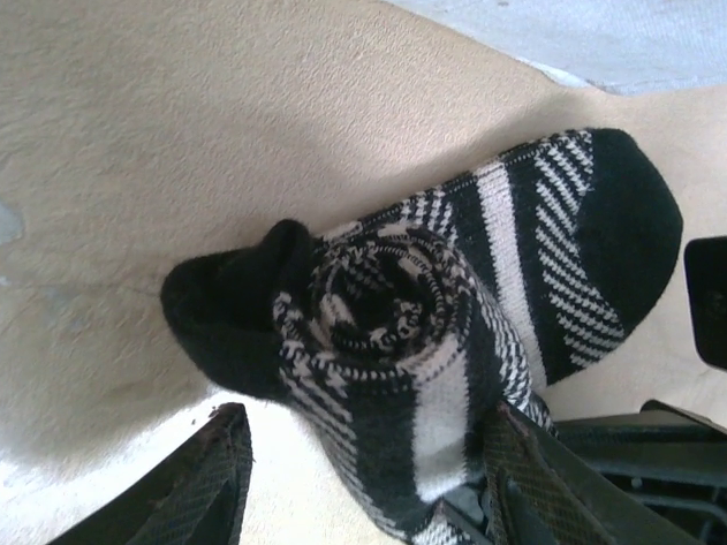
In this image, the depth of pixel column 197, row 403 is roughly 0.108 meters.
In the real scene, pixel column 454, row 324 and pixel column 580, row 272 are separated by 0.073 meters, point to point.
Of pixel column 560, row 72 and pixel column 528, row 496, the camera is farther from pixel column 560, row 72.
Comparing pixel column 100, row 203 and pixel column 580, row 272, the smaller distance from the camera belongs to pixel column 100, row 203.
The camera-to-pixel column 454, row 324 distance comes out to 0.080 meters.
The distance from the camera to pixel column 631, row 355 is 0.195 meters.
